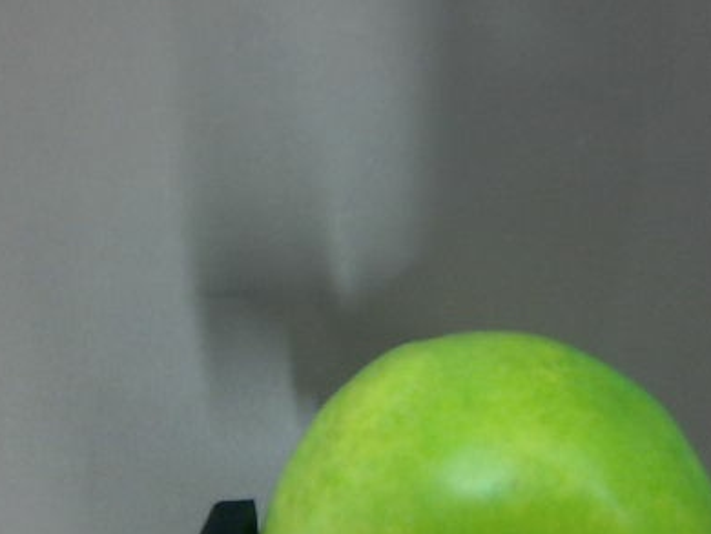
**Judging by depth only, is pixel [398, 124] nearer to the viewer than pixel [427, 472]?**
Nope.

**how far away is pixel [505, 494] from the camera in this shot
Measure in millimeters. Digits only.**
130

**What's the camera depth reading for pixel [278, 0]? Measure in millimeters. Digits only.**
184

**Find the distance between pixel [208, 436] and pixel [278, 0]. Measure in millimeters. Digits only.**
103

